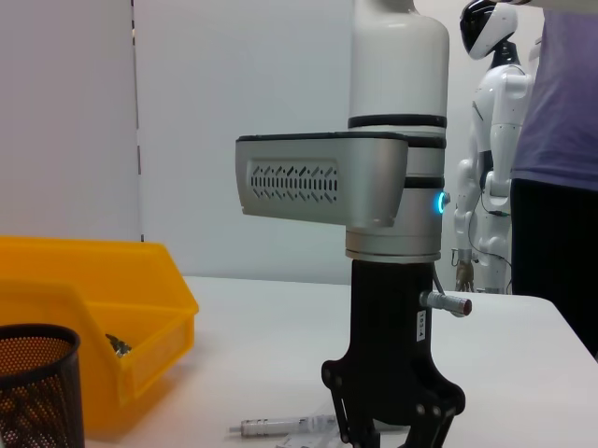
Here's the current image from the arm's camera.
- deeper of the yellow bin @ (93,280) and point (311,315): point (311,315)
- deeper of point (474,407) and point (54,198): point (54,198)
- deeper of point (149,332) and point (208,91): point (208,91)
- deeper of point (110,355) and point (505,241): point (505,241)
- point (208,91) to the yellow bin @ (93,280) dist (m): 0.39
